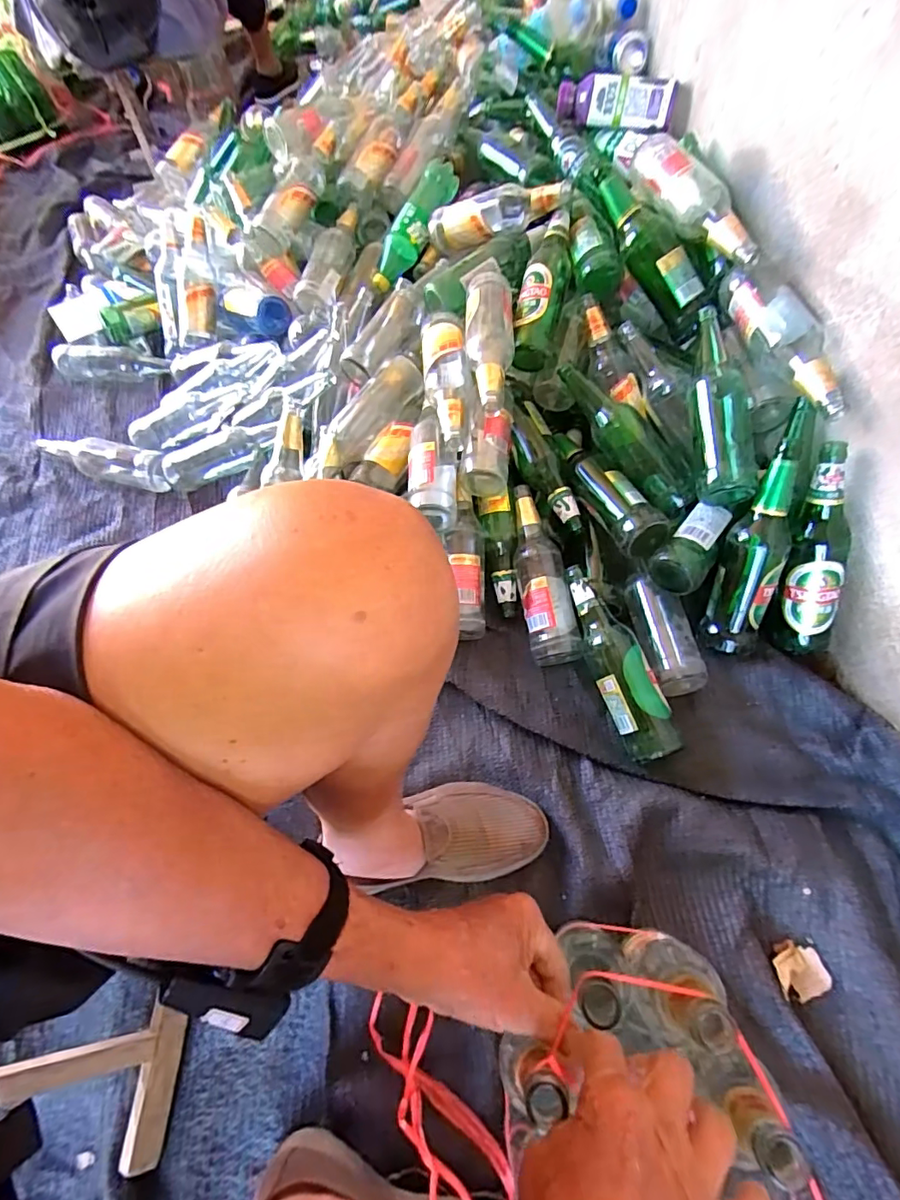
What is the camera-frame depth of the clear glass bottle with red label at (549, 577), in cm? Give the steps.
Edge pixels: (521, 485), (560, 665)
Physical size parallel to the image plane ≈ 26.5 cm
Size in the image = √((560 − 521)² + (665 − 485)²) = 184 px
Focal length ≈ 520 px
Depth = focal length × physical size / size in the image = 520 × 26.5 / 184 = 74.9 cm
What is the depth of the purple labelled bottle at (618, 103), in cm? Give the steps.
Edge pixels: (556, 98), (678, 107)
Physical size parallel to the image plane ≈ 20.0 cm
Size in the image = √((678 − 556)² + (107 − 98)²) = 122 px
Depth = focal length × physical size / size in the image = 520 × 20.0 / 122 = 85.2 cm
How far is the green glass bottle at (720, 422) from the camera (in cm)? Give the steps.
Edge pixels: (714, 308), (729, 511)
Physical size parallel to the image plane ≈ 27.1 cm
Size in the image = √((729 − 714)² + (511 − 308)²) = 204 px
Depth = focal length × physical size / size in the image = 520 × 27.1 / 204 = 69.1 cm
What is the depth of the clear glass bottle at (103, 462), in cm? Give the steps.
Edge pixels: (35, 444), (164, 473)
Physical size parallel to the image plane ≈ 23.7 cm
Size in the image = √((164 − 35)² + (473 − 444)²) = 132 px
Depth = focal length × physical size / size in the image = 520 × 23.7 / 132 = 93.4 cm
